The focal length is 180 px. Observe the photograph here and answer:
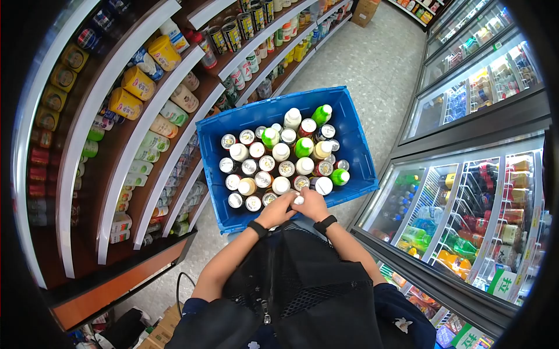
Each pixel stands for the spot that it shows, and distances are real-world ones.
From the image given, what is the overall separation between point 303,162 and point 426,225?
0.747 meters

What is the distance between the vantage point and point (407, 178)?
101.1 cm

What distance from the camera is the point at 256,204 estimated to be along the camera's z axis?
0.655 metres

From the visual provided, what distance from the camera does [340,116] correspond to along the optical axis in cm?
72.9

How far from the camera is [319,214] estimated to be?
47.0 centimetres

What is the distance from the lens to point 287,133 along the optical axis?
0.663 metres

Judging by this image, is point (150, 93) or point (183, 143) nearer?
point (150, 93)

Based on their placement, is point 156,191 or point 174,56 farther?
point 156,191

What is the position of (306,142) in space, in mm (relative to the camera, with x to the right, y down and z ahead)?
(77, -94, 589)

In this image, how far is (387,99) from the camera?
1373 mm

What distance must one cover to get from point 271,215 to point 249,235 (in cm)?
8.8

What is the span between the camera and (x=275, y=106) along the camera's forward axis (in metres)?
0.698

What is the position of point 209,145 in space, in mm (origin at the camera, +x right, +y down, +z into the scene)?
(-281, -93, 640)

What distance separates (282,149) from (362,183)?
33.8 cm

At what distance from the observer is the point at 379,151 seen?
134.2 cm

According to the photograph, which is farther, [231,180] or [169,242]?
[169,242]

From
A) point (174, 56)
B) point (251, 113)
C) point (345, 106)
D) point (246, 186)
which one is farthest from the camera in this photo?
point (251, 113)

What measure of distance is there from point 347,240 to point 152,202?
73.8 cm

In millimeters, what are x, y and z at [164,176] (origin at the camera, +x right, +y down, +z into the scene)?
(-483, 24, 610)

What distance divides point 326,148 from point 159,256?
3.736 feet

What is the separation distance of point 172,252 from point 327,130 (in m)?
1.223

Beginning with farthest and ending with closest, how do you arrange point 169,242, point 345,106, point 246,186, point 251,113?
1. point 169,242
2. point 251,113
3. point 345,106
4. point 246,186

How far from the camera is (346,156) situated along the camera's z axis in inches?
29.94
